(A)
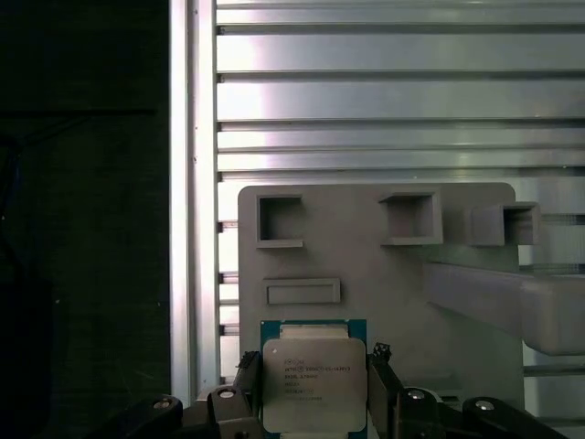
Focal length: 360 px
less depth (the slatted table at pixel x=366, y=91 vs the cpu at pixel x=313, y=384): cpu
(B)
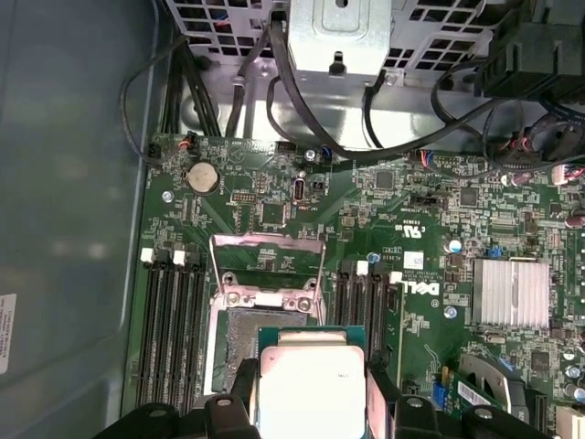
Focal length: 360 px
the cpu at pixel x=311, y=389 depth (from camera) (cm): 14.6
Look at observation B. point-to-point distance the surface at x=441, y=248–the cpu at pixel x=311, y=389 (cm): 14.5
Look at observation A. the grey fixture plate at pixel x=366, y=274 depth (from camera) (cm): 27.8
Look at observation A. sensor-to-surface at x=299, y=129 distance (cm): 29.1
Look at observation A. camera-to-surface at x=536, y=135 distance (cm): 29.3
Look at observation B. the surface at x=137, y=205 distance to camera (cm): 24.2
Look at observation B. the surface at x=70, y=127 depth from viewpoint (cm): 16.3
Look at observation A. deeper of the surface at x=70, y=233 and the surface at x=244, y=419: surface at x=70, y=233
